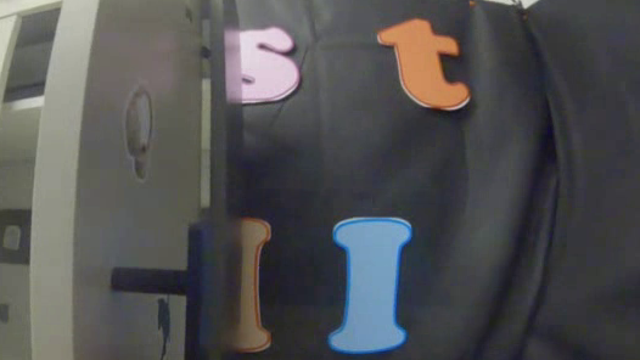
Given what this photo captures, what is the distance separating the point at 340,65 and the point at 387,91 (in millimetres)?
132

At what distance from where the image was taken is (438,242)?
83.7cm

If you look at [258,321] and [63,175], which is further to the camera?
[258,321]

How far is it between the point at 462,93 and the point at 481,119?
81 mm

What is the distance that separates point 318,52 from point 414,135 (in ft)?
1.04

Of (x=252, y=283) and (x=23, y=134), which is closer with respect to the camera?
(x=23, y=134)

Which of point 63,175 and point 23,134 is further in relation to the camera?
point 23,134

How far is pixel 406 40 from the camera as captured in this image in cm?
92.9

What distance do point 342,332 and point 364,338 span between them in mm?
53

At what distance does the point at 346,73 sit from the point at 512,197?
50.3cm

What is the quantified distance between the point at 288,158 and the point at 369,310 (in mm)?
414

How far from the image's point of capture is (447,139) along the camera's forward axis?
0.88m

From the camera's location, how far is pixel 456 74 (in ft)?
2.99

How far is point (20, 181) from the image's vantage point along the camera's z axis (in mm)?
625

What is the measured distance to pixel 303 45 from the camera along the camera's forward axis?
93.4 cm

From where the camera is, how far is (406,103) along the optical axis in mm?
894

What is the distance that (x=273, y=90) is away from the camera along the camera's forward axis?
889mm

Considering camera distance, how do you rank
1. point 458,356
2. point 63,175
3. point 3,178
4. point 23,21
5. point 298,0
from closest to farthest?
1. point 63,175
2. point 23,21
3. point 3,178
4. point 458,356
5. point 298,0

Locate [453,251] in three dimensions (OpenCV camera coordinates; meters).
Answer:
(0.309, 0.161, 0.833)

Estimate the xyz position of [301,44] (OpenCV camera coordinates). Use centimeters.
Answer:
(-2.2, -38.6, 93.5)

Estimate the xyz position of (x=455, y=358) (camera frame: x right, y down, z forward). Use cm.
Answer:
(35.1, 42.9, 78.6)

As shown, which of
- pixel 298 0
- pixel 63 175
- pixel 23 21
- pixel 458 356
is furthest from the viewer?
pixel 298 0

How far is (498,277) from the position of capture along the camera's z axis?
2.692 ft
